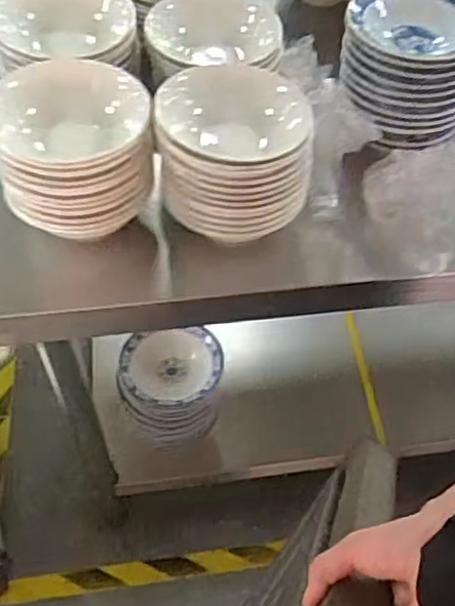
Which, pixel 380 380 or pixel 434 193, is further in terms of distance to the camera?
pixel 380 380

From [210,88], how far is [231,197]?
13.2cm

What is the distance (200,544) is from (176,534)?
0.182ft

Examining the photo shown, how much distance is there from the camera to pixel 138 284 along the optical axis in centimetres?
84.4

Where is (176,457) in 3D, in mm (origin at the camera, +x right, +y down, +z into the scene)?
(-95, 290, 1349)

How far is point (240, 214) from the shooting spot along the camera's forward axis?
31.23 inches

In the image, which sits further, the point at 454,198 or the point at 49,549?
the point at 49,549

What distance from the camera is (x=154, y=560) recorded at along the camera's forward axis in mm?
1473

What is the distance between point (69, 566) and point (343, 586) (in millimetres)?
1073

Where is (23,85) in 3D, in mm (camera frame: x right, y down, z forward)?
(-220, -236, 782)

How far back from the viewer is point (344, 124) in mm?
882

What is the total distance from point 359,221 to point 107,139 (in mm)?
324

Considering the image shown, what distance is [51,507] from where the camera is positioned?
152.6cm

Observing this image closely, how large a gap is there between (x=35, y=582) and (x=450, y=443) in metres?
0.87

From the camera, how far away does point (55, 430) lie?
5.287 feet

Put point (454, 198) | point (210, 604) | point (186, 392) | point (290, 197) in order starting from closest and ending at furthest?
1. point (290, 197)
2. point (454, 198)
3. point (186, 392)
4. point (210, 604)

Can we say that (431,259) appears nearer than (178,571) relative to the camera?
Yes

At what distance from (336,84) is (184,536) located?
3.293ft

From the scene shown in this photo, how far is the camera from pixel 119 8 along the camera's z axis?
89.8 cm

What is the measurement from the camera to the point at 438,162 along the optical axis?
894 millimetres

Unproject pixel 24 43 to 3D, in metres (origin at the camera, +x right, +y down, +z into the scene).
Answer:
(-0.238, -0.306, 0.849)

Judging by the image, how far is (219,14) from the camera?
36.74 inches

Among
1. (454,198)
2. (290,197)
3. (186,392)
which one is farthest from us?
(186,392)
